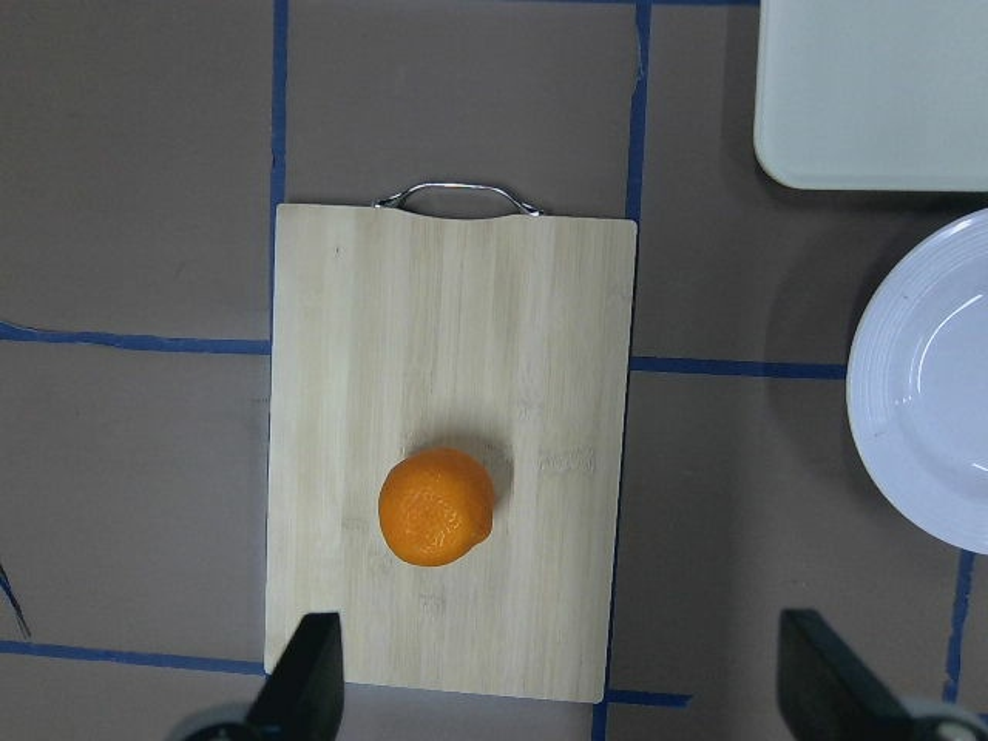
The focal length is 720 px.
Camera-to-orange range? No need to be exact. 17 in
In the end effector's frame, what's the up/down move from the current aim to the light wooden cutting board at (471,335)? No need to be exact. 2 in up
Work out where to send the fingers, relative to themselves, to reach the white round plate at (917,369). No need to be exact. 10 in to the right, then 1 in up, then 12 in forward
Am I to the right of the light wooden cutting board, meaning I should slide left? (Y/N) Y
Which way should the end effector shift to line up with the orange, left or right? Left
